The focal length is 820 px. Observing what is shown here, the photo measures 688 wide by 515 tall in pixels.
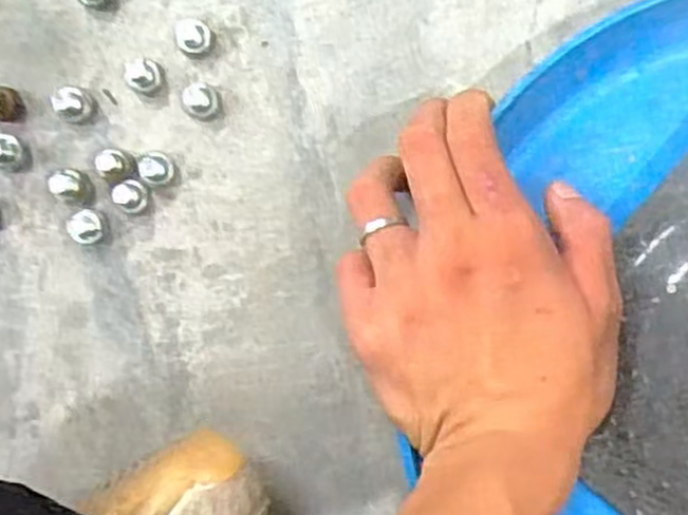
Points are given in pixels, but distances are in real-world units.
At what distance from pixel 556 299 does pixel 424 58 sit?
0.390 feet

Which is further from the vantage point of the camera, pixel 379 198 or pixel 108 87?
pixel 108 87

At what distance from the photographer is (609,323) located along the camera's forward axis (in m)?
0.287

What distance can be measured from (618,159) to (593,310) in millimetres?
75

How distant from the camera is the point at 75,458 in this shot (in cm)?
35.6

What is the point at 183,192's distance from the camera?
34.9cm

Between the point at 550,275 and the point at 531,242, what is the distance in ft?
0.045

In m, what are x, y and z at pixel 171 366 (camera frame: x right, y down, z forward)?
(-0.072, 0.046, 0.353)

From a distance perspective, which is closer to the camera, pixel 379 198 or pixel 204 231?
pixel 379 198

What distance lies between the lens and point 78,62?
1.151ft

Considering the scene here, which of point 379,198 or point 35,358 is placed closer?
point 379,198

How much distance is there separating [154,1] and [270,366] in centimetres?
15.5

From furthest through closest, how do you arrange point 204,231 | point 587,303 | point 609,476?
point 204,231 > point 609,476 > point 587,303

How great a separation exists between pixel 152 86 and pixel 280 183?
0.208ft

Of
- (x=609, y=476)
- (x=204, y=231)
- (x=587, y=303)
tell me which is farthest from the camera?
(x=204, y=231)

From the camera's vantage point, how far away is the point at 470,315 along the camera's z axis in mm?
284

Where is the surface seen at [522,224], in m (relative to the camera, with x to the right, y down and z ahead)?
(0.063, -0.012, 0.287)

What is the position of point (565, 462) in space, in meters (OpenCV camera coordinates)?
(0.077, 0.071, 0.275)

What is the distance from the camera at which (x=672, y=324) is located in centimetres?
30.1

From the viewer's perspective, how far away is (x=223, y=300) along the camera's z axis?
351mm

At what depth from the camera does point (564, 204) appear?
300 millimetres

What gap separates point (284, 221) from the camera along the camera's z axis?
0.347m

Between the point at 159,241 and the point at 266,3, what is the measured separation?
0.106 meters
